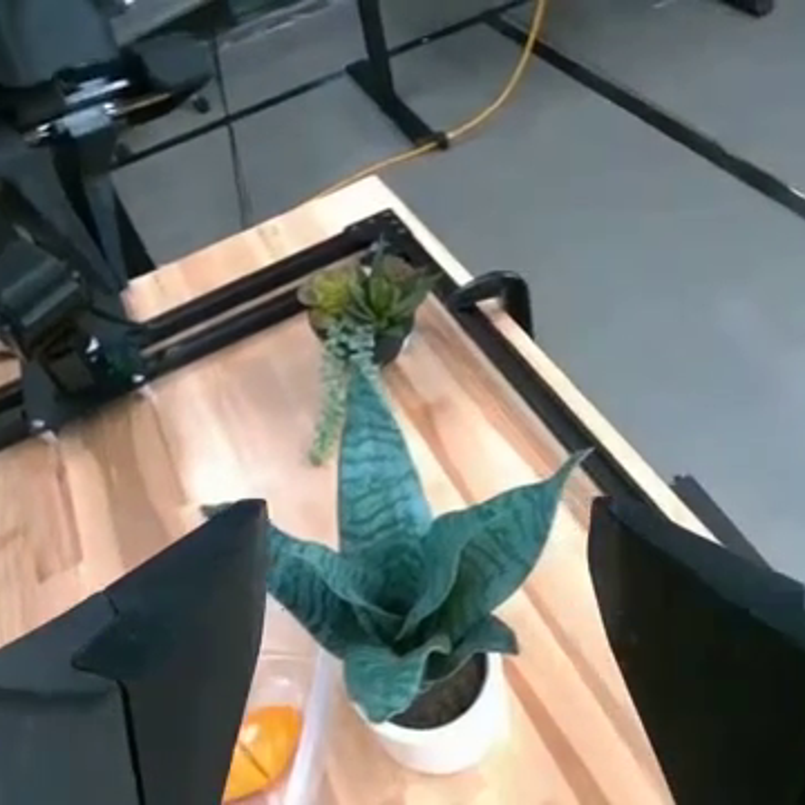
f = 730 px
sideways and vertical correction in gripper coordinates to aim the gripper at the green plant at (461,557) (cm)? 3.2 centimetres to the right, then 13.4 centimetres down
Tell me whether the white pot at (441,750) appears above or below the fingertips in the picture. below
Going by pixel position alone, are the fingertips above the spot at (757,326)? nope
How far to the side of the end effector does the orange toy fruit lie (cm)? 7.8 centimetres to the left
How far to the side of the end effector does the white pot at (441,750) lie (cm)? 3.1 centimetres to the right
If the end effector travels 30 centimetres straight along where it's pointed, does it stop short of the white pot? nope
